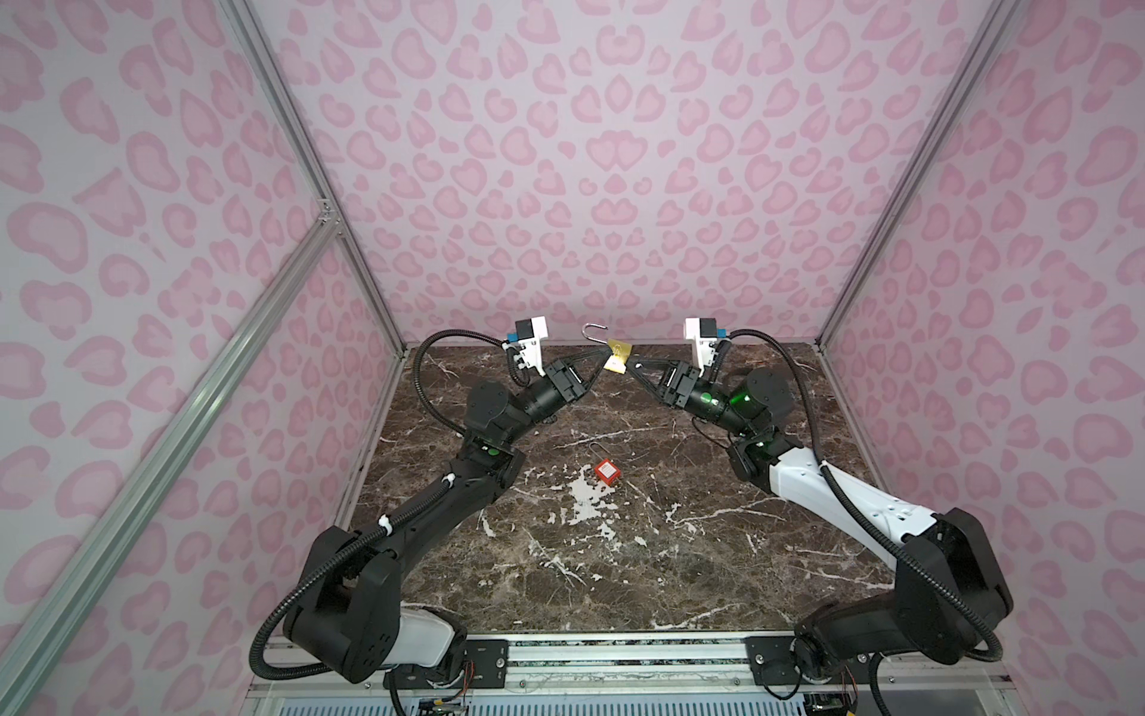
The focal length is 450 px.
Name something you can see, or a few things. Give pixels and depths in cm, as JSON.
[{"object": "red safety padlock", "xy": [606, 471], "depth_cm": 96.0}]
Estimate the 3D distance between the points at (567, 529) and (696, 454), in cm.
33.5
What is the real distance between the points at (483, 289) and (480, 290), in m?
0.009
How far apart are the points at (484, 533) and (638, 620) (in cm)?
33.7
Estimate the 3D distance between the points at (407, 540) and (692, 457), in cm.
68.0
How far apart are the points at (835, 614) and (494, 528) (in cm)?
60.6
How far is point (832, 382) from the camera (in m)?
1.181
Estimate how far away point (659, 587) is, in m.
0.829
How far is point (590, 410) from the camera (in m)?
1.091
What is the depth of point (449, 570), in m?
0.854
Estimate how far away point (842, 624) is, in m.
0.592
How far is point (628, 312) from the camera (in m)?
1.183
